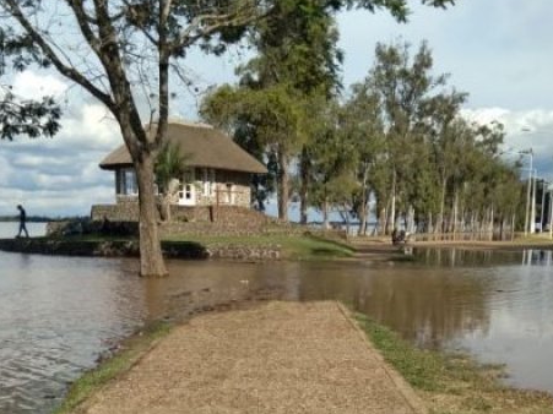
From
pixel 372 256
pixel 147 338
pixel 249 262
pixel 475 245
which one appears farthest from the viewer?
pixel 475 245

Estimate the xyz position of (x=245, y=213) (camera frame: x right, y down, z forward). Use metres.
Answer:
(-1.88, 0.41, 46.61)

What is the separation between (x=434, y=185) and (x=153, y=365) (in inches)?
2592

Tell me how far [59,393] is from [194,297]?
995cm

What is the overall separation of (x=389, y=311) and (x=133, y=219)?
28163mm

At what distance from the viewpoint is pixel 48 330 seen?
14.6 m

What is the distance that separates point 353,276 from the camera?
2664 cm

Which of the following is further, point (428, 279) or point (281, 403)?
point (428, 279)

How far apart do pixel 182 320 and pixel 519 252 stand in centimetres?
4125

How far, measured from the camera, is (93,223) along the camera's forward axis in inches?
1719

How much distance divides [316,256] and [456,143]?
1623 inches

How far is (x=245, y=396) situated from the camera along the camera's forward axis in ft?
27.7

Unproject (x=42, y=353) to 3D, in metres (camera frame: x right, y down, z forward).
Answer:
(-3.80, 2.38, 12.32)

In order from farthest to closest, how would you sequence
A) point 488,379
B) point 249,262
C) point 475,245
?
point 475,245, point 249,262, point 488,379

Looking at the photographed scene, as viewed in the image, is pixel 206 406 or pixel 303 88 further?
pixel 303 88

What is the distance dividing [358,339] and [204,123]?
42.6m

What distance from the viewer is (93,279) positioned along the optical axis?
24.3 metres

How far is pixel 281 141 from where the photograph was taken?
169 ft

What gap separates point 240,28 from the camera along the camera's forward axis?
2360 cm

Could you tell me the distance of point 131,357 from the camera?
36.6 ft

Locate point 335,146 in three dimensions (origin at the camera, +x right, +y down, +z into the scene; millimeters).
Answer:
(4522, -4667, 58452)

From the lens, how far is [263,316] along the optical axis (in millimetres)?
15285
